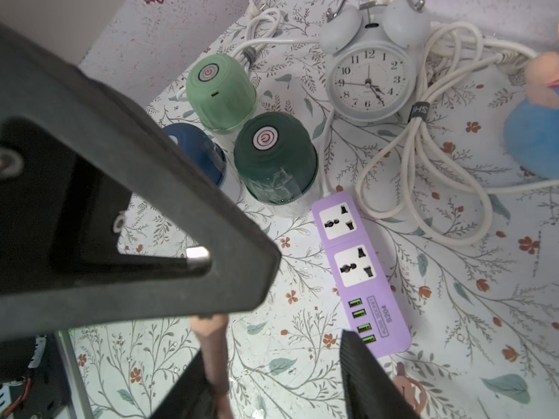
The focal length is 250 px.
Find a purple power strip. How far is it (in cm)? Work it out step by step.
Position in the image: (374, 315)
Edges: (336, 286), (381, 267)
Size in the image = sqrt((381 - 336)^2 + (286 - 267)^2) = 49 px
Physical size ≈ 4.9 cm
Depth = focal length * physical size / size in the image = 250 * 4.9 / 49 = 25.0 cm
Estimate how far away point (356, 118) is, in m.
0.34
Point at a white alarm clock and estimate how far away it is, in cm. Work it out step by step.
Position in the image: (371, 38)
Edges: (326, 60), (423, 58)
Size in the image = sqrt((423 - 326)^2 + (60 - 58)^2) = 97 px
Physical size ≈ 10.7 cm
Depth = focal length * physical size / size in the image = 250 * 10.7 / 97 = 27.6 cm
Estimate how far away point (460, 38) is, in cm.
32.7
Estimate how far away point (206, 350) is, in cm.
7.4
